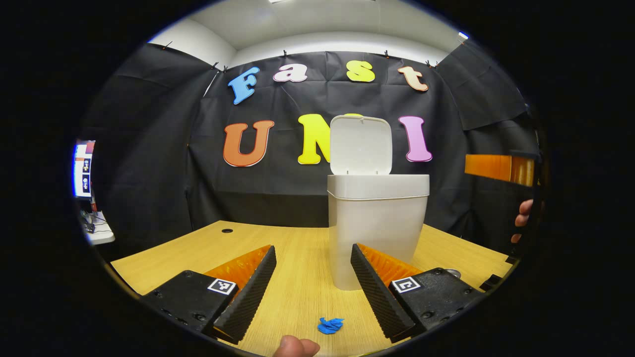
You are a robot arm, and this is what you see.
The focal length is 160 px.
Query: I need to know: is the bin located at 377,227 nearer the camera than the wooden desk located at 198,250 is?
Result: yep
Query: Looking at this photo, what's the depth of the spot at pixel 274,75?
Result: The spot at pixel 274,75 appears at a camera distance of 78.3 centimetres.
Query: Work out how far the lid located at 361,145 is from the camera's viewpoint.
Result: The z-distance from the camera to the lid located at 361,145 is 42.6 centimetres.
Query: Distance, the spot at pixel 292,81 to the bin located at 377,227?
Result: The distance separating the spot at pixel 292,81 and the bin located at 377,227 is roughly 97.7 centimetres.
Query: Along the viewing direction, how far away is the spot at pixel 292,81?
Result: As far as I can tell, the spot at pixel 292,81 is 77.5 centimetres from the camera.
